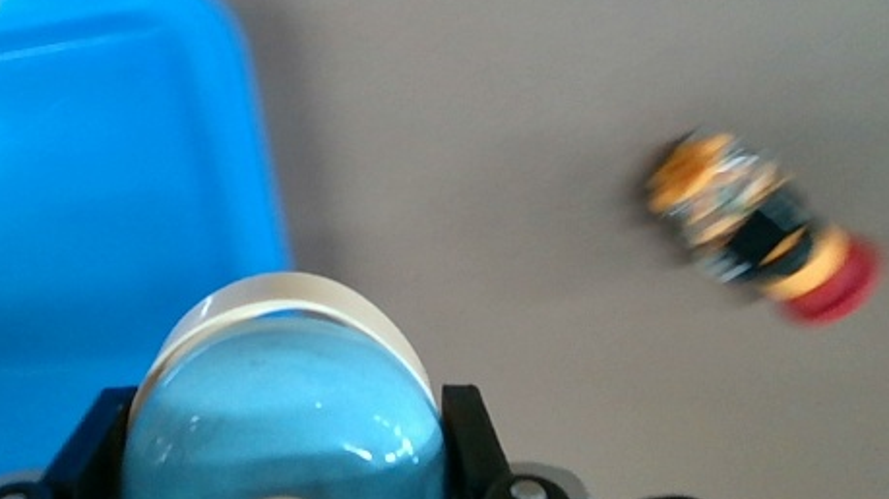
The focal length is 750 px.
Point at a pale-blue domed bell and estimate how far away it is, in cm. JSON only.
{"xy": [285, 451], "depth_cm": 11.8}
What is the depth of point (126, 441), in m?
0.14
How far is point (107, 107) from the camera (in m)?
0.27
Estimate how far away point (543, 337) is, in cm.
30.7
